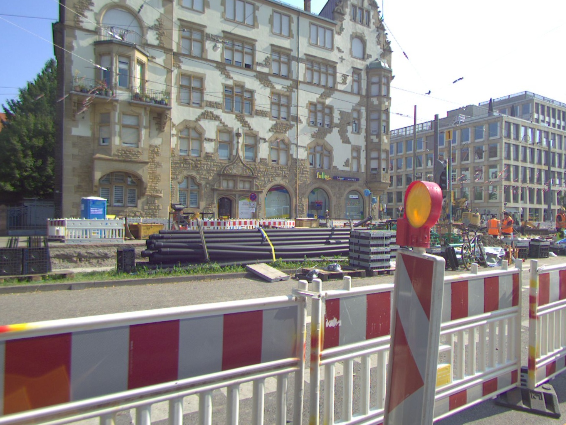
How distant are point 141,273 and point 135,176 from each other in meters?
20.5

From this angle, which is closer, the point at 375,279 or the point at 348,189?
the point at 375,279

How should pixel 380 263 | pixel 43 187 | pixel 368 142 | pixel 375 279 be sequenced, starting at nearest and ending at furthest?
pixel 375 279, pixel 380 263, pixel 368 142, pixel 43 187

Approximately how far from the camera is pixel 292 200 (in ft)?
108

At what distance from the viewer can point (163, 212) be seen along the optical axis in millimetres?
26859

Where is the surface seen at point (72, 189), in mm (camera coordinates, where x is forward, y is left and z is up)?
(23885, 13352, 1409)

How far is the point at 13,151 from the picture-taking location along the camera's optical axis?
4047 cm

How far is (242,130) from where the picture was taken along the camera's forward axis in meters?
30.3

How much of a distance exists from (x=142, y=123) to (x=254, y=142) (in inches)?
358

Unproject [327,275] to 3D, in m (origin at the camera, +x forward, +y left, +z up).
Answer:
(7.87, -0.92, -1.26)

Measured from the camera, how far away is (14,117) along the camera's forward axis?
138ft

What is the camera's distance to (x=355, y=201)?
37.0 m

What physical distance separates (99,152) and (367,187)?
24.0 meters

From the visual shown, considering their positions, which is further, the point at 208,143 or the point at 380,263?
the point at 208,143

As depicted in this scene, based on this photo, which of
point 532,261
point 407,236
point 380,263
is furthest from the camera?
point 532,261

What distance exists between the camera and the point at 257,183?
31.1 meters

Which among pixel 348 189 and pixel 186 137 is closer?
pixel 186 137

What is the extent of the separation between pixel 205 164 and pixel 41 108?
3194 centimetres

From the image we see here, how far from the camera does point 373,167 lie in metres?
37.1

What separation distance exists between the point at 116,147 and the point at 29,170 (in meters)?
23.6

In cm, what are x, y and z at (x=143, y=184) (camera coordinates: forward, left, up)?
(2538, 936, 178)

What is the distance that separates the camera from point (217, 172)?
95.8 ft

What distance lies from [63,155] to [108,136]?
293 cm
